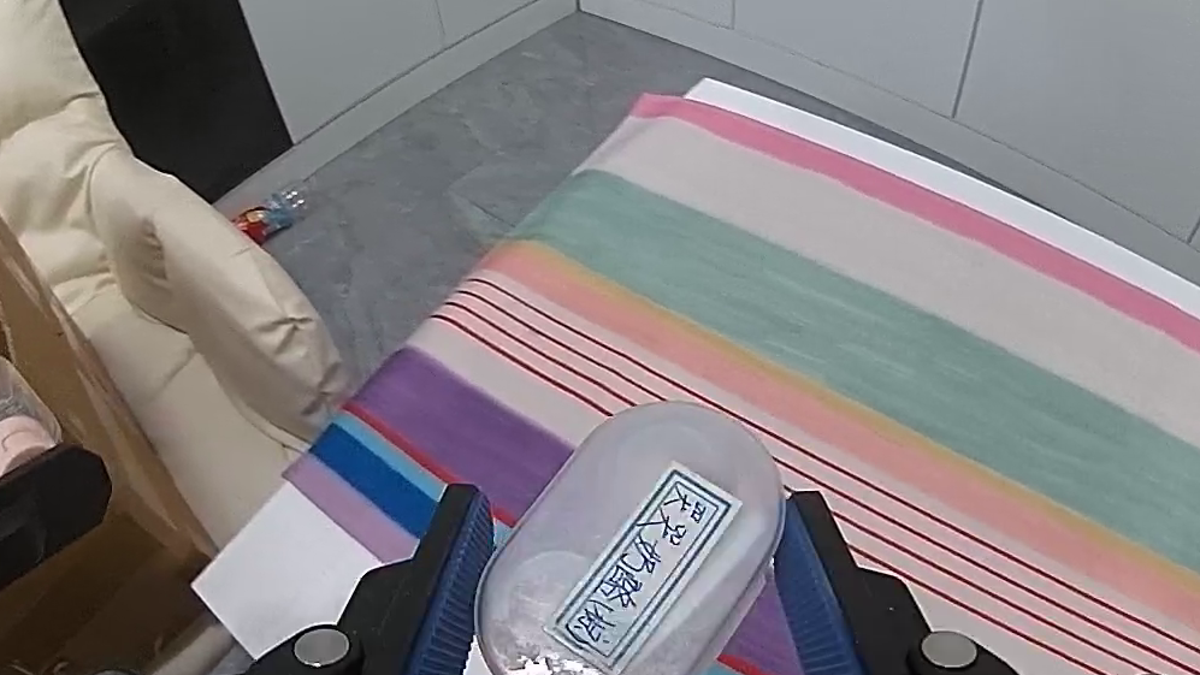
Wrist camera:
<question>Looking at this image, is the striped cloth at (x=1080, y=472) placed to the right or the left of the cardboard box at (x=83, y=619)?</question>
<answer>Right</answer>
<question>Should the cardboard box at (x=83, y=619) go down or up in the frame in order to reach the striped cloth at (x=1080, y=472)?</question>
<answer>Up</answer>
<question>If the cardboard box at (x=83, y=619) stays put, which way does the blue-lettered label at (x=638, y=575) go to reach it, right or left?</question>
<answer>Left</answer>
<question>Is the blue-lettered label at (x=638, y=575) closer to the camera or farther from it than the striped cloth at (x=1080, y=472)?</question>
<answer>Closer</answer>
<question>When the cardboard box at (x=83, y=619) is moved over to the blue-lettered label at (x=638, y=575), does it end up farther from the camera or closer to it?</question>
<answer>Closer</answer>
